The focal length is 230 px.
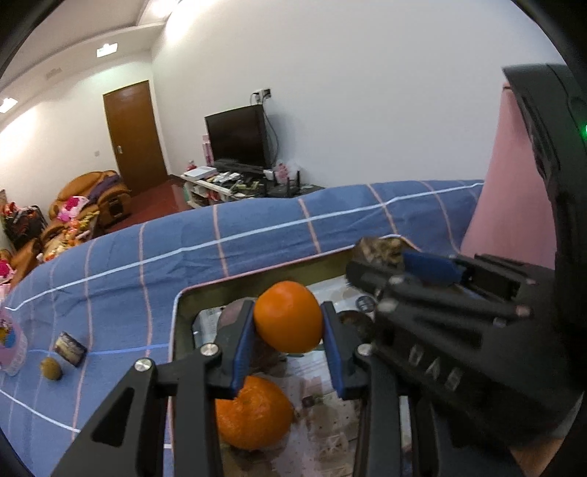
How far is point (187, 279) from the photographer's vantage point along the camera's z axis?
0.197 metres

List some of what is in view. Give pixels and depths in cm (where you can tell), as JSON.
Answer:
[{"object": "bed", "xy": [257, 228], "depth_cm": 21.6}, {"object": "shallow metal tray", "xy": [180, 323], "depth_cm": 14.1}, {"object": "small brown fruit", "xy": [51, 369]}, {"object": "television", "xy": [237, 138], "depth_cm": 147.2}, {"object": "small box", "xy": [70, 349]}]

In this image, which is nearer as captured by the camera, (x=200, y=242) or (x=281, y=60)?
(x=200, y=242)

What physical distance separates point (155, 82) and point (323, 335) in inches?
178.10

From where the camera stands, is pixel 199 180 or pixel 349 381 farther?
pixel 199 180

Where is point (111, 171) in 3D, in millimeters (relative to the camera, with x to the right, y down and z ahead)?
(-2758, -1240, 2564)

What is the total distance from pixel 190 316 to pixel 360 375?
0.469ft

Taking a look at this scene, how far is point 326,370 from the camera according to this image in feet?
0.467

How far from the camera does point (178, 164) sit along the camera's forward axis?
10.298 ft

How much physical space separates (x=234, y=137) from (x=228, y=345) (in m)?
1.696

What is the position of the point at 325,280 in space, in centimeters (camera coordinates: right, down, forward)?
(3.5, 2.7, 20.2)

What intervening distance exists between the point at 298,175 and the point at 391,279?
1207 mm

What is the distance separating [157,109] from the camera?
294.0 cm

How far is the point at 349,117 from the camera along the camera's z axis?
97.2 cm

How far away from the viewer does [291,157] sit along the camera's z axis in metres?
1.406

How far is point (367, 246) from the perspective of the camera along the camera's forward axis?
13.7 centimetres

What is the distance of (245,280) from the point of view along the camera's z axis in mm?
171

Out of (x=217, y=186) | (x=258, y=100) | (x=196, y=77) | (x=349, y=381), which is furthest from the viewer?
(x=196, y=77)
